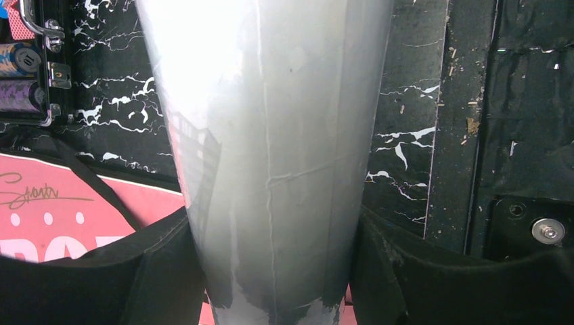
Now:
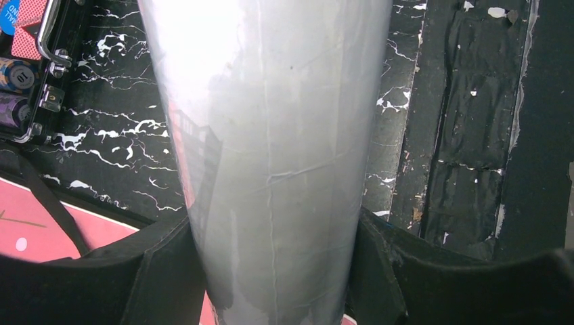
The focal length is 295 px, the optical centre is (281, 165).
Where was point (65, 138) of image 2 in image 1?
[85, 113]
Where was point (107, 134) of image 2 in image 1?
[120, 101]
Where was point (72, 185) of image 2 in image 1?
[104, 158]
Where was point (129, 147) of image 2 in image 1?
[143, 110]
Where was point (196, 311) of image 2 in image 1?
on the gripper
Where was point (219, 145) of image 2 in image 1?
moved
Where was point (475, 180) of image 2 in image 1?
[555, 66]
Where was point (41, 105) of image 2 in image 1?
[51, 84]
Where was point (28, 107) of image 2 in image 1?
[41, 89]
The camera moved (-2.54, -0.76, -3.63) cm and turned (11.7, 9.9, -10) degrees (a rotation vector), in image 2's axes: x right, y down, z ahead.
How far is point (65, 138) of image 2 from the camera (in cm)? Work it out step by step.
Match in image 1: (85, 113)
Lens distortion: small
Corrected for the turn = (85, 113) rotated by (-11.7, -9.9, 10) degrees = (18, 129)
Parallax in x = 18 - 65 = -47 px
Pixels from centre = 18 - 281 = -263 px
Depth = (focal length * move right - pixels from centre * move ahead) / parallax = (295 * (-2.54) - (-263) * (-3.63)) / (-47) = (-749.3 - 954.69) / (-47) = -1703.99 / (-47) = 36.3 cm
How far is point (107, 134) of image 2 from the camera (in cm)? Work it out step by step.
Match in image 1: (120, 101)
Lens distortion: small
Corrected for the turn = (120, 101) rotated by (-11.7, -9.9, 10) degrees = (64, 125)
Parallax in x = 64 - 107 = -43 px
Pixels from centre = 64 - 281 = -217 px
Depth = (focal length * move right - pixels from centre * move ahead) / parallax = (295 * (-2.54) - (-217) * (-3.63)) / (-43) = (-749.3 - 787.71) / (-43) = -1537.01 / (-43) = 35.7 cm
